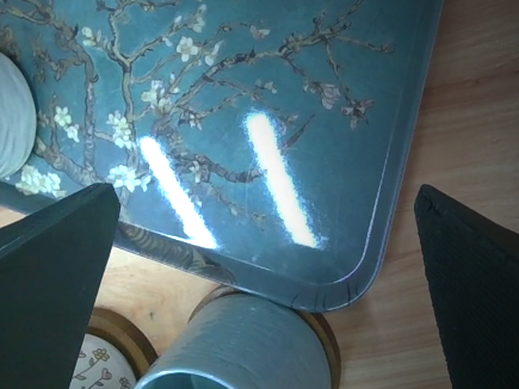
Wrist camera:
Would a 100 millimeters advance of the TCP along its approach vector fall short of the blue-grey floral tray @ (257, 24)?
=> yes
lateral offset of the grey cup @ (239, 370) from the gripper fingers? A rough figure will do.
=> left: 15 millimeters
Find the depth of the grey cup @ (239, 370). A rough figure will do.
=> approx. 258 millimeters
